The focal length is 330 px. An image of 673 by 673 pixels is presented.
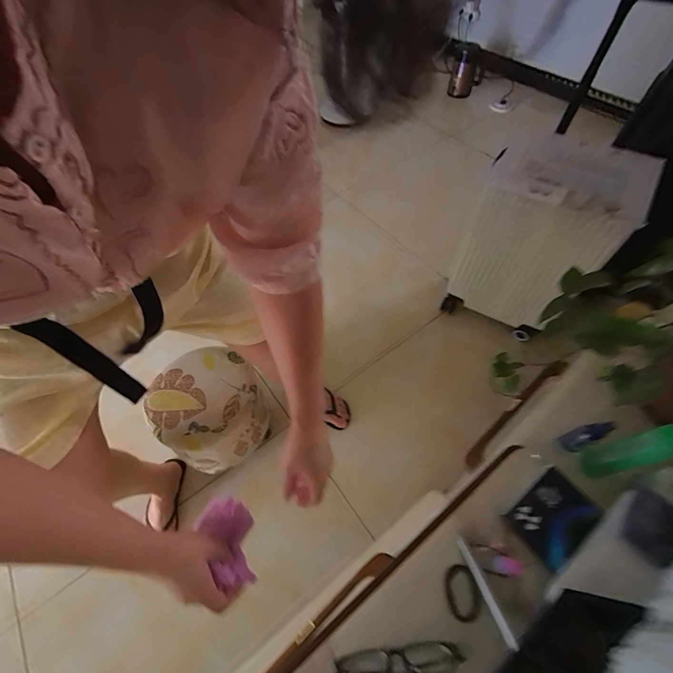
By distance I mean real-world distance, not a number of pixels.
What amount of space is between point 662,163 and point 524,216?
27.1cm

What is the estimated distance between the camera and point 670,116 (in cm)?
71.1

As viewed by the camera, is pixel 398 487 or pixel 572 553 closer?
pixel 572 553

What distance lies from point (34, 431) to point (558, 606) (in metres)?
0.695

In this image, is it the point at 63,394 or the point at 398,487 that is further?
the point at 398,487

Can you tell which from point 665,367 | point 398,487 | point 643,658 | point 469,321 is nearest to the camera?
point 643,658

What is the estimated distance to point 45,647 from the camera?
75.8cm

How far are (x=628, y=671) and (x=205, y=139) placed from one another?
43.5cm

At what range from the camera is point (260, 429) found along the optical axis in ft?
2.858

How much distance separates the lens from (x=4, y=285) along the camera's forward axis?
0.670 feet

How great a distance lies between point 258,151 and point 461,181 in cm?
168.4

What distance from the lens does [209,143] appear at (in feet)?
0.710

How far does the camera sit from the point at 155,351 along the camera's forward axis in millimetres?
1084

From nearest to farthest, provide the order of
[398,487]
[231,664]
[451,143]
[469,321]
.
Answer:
1. [231,664]
2. [398,487]
3. [469,321]
4. [451,143]

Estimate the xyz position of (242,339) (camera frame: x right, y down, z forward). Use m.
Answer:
(-0.162, 0.005, 0.567)

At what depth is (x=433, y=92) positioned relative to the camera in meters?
1.783

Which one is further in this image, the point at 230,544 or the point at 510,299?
the point at 510,299

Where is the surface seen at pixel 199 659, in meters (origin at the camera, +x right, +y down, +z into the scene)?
(-0.293, 0.689, 0.701)

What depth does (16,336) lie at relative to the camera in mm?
432

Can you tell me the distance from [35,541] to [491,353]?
3.808 ft

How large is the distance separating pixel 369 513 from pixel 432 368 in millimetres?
601

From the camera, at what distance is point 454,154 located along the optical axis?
1.672 metres

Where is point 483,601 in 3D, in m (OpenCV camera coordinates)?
(0.175, 0.316, 0.392)
